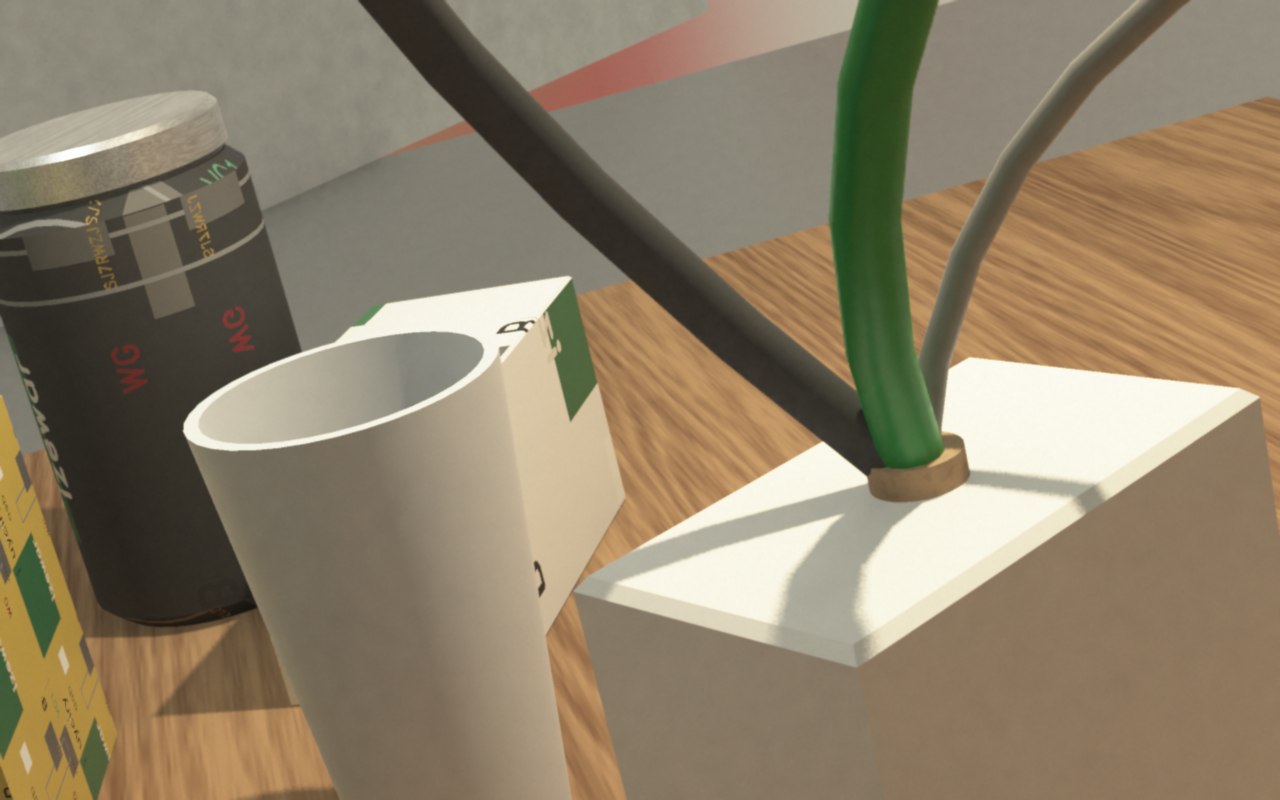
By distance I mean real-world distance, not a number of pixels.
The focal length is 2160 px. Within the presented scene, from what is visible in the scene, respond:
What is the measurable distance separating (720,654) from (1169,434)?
0.078 meters

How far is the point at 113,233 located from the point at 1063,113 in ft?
1.131

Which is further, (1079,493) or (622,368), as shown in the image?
(622,368)

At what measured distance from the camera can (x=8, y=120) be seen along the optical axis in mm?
4301

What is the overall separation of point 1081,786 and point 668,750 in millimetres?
61

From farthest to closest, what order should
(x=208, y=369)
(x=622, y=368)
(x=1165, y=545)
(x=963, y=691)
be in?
1. (x=622, y=368)
2. (x=208, y=369)
3. (x=1165, y=545)
4. (x=963, y=691)

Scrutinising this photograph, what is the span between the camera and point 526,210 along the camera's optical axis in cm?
423.1

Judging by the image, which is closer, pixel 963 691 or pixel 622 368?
pixel 963 691

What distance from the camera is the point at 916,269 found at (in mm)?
802

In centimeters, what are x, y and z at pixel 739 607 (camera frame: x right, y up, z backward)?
(1.4, -2.9, -30.4)

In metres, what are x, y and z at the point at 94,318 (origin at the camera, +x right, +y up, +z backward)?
(-0.150, 0.022, -0.596)

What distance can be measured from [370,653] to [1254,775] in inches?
6.87

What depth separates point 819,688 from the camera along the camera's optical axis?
0.954 feet

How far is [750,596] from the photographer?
306 mm

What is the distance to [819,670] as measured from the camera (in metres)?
0.289

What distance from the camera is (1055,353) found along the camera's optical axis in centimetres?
68.5

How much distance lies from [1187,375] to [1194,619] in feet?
1.054

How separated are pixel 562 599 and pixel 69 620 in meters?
0.129

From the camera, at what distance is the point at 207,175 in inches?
23.84

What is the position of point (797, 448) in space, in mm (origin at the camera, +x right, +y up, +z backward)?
(48, -15, -658)

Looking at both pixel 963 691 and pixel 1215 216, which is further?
pixel 1215 216

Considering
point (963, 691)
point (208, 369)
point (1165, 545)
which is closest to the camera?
point (963, 691)

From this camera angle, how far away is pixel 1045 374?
14.28 inches
